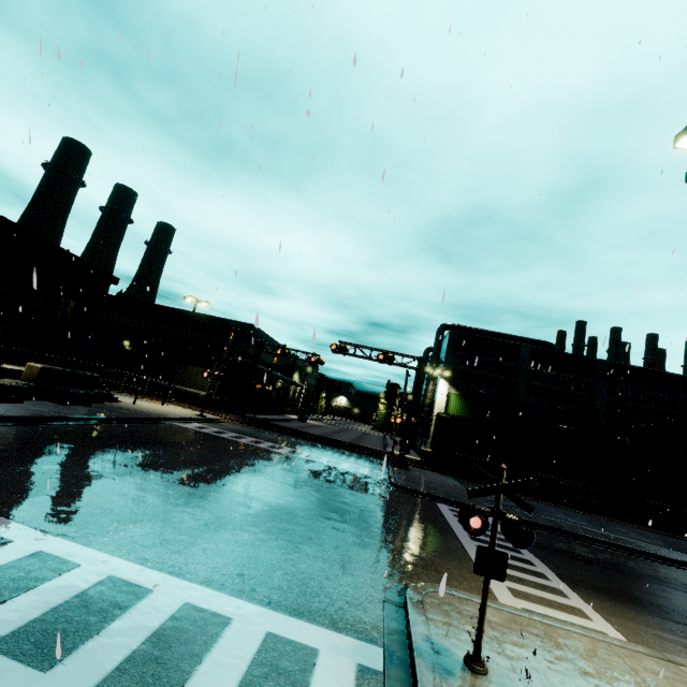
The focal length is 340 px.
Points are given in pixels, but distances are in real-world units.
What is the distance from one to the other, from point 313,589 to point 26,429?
13.4 meters

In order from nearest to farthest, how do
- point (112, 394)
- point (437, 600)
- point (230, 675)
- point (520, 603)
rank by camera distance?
point (230, 675) → point (437, 600) → point (520, 603) → point (112, 394)

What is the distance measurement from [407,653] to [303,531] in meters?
4.71

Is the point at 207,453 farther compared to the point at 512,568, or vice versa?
the point at 207,453

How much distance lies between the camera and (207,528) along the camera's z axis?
8367 mm

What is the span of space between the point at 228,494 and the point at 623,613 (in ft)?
38.6

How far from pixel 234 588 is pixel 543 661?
17.7ft

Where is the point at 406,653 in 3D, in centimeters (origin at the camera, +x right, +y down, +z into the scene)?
(99, 490, 543)

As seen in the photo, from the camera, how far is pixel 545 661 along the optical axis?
5746 millimetres

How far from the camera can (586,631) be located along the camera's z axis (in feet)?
23.3

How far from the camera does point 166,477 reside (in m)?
11.6

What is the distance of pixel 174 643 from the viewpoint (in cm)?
461

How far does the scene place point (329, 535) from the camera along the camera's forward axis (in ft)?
32.3

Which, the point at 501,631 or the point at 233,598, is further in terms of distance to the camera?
the point at 501,631

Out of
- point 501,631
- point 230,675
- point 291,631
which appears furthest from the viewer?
point 501,631

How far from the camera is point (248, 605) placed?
5.78 m

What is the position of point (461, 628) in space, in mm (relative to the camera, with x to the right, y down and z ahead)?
(2101, 5095, 6141)

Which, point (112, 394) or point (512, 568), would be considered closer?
point (512, 568)

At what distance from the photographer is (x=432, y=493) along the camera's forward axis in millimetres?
18766

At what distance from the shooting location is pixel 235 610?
5.59 meters

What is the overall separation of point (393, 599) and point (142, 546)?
5.15 m

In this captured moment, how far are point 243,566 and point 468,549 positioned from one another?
26.7ft

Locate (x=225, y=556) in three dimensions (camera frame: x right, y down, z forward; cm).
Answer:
(-248, 449, 724)
